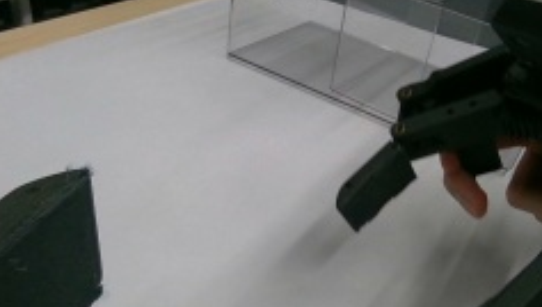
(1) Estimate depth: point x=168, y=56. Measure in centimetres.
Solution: 46.0 centimetres
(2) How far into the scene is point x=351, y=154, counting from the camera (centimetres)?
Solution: 36.1 centimetres
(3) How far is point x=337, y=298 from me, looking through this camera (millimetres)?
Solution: 253 millimetres
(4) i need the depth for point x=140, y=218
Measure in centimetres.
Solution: 28.6 centimetres
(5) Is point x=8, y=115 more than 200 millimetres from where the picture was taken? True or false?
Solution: true
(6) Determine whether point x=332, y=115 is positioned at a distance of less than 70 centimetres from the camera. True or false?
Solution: true
